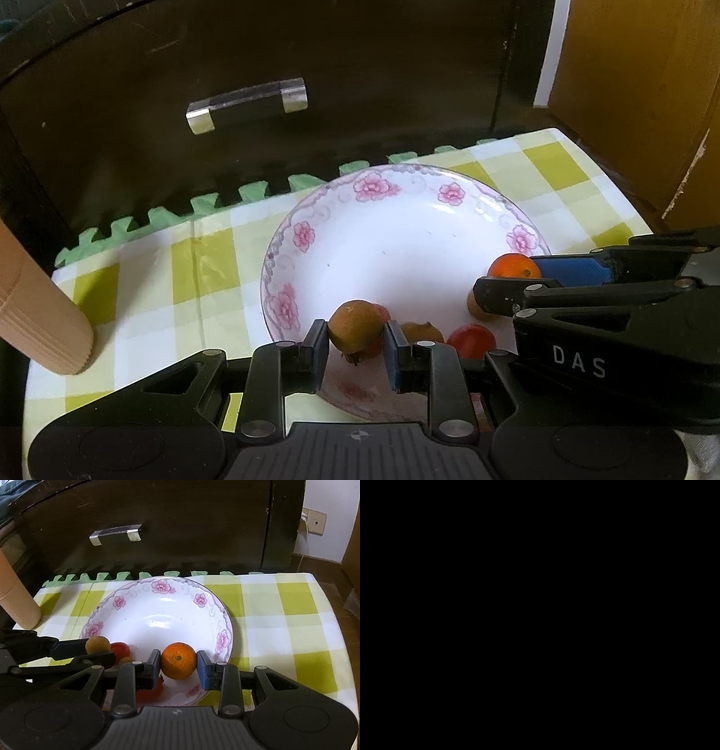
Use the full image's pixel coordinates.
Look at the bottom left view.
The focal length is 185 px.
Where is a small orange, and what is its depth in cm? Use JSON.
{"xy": [179, 660], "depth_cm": 13.6}
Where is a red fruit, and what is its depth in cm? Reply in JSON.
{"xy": [120, 649], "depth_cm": 20.2}
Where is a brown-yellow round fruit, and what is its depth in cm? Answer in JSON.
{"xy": [97, 644], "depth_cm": 17.6}
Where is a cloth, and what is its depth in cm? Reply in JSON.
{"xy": [286, 613], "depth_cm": 22.1}
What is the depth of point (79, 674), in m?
0.08
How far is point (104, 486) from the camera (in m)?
0.21
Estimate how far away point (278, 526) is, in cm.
21.0
